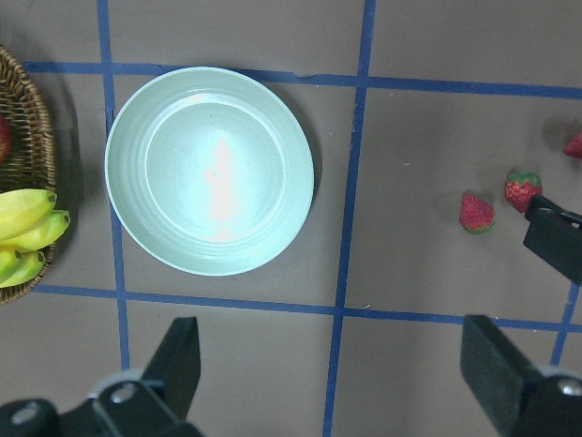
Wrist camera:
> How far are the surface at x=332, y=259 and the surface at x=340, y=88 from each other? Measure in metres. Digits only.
0.169
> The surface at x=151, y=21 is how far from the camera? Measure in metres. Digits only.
0.397
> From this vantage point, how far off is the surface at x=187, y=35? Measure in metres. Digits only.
0.399
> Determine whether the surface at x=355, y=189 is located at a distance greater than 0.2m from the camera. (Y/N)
Y
